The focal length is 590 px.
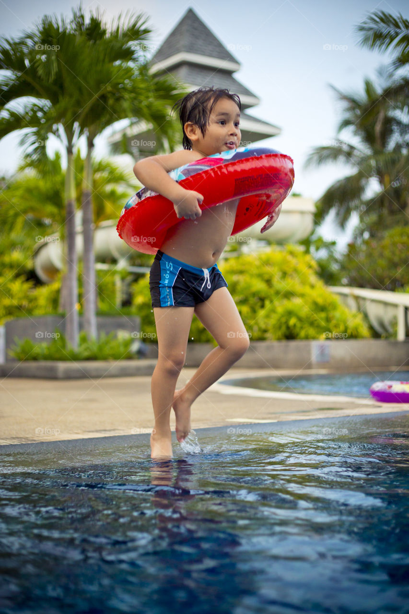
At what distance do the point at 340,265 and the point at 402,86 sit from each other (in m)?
6.57

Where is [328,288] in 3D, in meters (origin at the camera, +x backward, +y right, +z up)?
(-13.59, 2.86, 0.44)

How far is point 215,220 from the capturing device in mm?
2639

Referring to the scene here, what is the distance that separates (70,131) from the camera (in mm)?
9617

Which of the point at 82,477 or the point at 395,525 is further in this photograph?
the point at 82,477

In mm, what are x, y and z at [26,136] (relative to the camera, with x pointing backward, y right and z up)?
(-9344, -2838, 2704)

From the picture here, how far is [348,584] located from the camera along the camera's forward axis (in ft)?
3.62

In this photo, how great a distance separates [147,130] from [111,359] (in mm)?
3870

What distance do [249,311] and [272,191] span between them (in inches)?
359

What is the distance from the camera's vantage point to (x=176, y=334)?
2.54 m

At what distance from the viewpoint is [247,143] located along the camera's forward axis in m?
4.71

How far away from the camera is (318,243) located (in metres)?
29.9

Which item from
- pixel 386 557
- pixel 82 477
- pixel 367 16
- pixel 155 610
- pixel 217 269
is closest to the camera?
pixel 155 610

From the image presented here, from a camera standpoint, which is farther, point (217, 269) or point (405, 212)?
point (405, 212)

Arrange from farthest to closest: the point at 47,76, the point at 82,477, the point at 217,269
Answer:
the point at 47,76 > the point at 217,269 > the point at 82,477

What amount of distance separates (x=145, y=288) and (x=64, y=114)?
4.93 metres

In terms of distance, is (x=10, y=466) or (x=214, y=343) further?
(x=214, y=343)

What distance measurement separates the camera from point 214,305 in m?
2.69

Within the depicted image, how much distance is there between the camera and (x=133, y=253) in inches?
654

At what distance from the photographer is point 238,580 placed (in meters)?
1.11

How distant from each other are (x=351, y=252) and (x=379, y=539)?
1637 centimetres

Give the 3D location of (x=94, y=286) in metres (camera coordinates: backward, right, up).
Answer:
(-9.92, -1.86, 0.35)

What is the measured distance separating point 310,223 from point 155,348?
6557 millimetres
